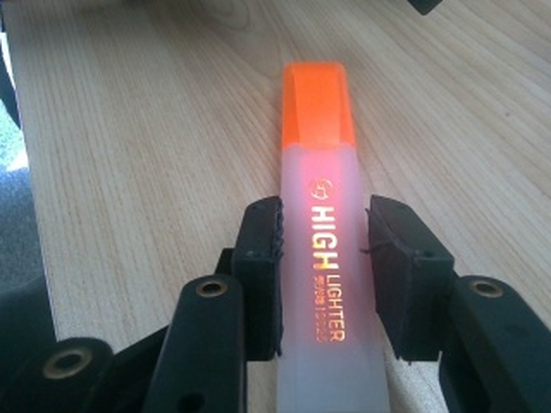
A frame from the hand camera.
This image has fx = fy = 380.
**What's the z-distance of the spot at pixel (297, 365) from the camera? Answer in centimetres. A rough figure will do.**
7 centimetres.

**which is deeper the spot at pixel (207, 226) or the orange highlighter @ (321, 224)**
The farther one is the spot at pixel (207, 226).

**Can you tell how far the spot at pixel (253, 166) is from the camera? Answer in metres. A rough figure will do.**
That's 0.13 metres.

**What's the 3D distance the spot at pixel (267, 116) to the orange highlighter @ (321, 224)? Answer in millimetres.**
The distance is about 71 millimetres.

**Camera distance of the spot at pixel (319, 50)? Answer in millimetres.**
It's 160 millimetres away.

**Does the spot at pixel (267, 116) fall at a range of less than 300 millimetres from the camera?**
Yes.

